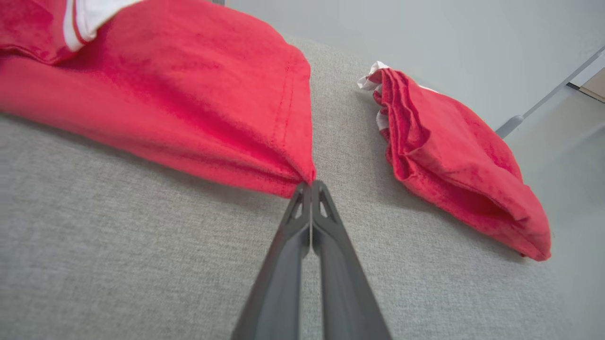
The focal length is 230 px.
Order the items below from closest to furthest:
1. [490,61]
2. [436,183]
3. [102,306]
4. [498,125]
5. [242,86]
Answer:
1. [102,306]
2. [242,86]
3. [436,183]
4. [490,61]
5. [498,125]

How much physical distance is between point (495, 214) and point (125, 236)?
0.225 m

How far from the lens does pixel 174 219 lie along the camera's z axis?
122 mm

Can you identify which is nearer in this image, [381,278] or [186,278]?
[186,278]

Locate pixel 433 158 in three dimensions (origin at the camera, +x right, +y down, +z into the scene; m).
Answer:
(0.079, -0.006, 0.140)

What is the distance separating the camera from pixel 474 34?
0.565 m

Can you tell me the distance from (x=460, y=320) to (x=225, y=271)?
0.142 meters

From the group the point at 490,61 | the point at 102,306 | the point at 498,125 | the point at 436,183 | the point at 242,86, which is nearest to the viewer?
the point at 102,306

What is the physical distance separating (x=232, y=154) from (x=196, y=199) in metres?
0.040

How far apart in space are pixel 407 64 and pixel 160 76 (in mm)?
676

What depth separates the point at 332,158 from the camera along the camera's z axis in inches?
7.08

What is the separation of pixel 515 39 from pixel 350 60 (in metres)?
0.566

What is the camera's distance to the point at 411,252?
0.153 meters

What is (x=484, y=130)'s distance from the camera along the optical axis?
0.765 ft

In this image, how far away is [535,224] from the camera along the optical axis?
14.6cm

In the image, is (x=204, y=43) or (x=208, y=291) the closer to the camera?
(x=208, y=291)

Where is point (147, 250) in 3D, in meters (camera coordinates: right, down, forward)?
(-0.074, 0.039, 0.111)

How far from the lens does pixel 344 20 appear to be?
571 millimetres

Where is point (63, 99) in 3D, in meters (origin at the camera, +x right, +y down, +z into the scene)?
(-0.125, -0.037, 0.117)

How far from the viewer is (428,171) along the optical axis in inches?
5.99

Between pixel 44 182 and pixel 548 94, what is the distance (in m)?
1.043

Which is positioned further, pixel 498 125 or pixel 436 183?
pixel 498 125

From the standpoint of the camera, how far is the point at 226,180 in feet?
0.395
